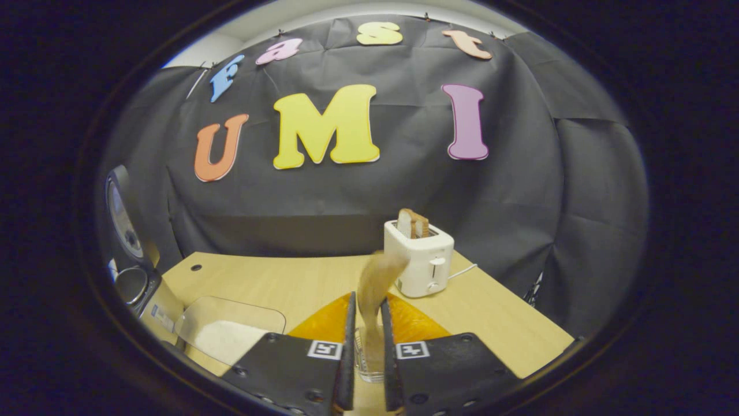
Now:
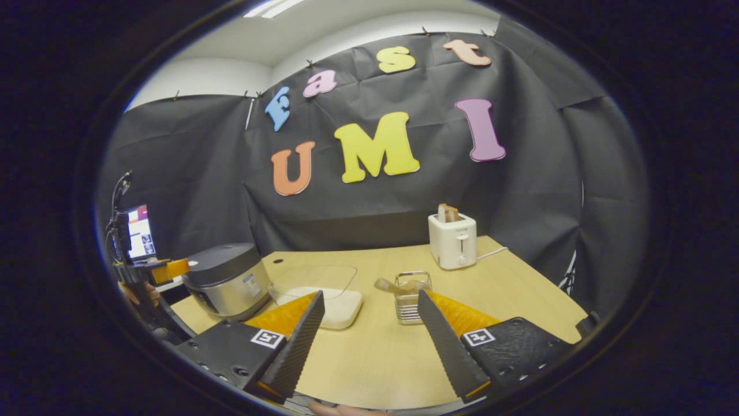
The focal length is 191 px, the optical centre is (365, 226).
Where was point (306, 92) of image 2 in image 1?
[259, 60]
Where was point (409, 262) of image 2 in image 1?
[355, 277]
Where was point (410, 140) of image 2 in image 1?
[373, 120]
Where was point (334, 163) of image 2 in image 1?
[267, 142]
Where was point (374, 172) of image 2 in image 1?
[316, 157]
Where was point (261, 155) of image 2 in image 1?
[189, 131]
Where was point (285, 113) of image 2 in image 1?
[228, 82]
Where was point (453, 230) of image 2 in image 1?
[425, 251]
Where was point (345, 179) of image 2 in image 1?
[277, 164]
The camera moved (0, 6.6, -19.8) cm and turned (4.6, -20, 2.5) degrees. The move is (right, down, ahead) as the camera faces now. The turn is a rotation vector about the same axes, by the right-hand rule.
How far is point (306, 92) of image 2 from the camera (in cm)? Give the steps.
Match in image 1: (259, 60)
Lens distortion: too large to triangulate
Depth ≈ 86.6 cm
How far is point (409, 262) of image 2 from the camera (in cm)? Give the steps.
Match in image 1: (355, 277)
Lens distortion: too large to triangulate
Depth ≈ 65.1 cm
